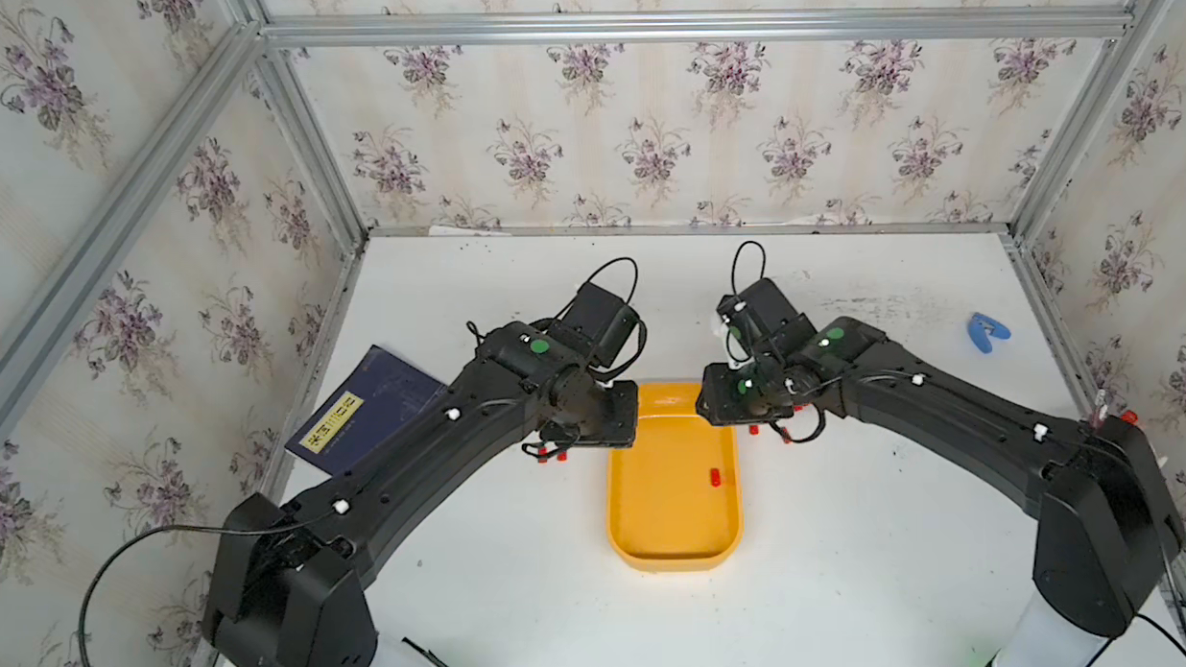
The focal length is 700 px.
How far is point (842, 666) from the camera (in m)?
0.795
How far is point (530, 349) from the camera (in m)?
0.574
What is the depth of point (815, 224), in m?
1.267
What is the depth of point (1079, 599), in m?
0.479
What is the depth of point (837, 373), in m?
0.592
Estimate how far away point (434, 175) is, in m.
1.174
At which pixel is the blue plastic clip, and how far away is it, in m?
(983, 328), 1.083 m
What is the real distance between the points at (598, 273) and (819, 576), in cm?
48.1
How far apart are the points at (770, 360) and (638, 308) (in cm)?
44.5
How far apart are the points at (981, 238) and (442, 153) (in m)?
0.945
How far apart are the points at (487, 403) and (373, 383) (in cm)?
56.6
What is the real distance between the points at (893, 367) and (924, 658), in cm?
45.2
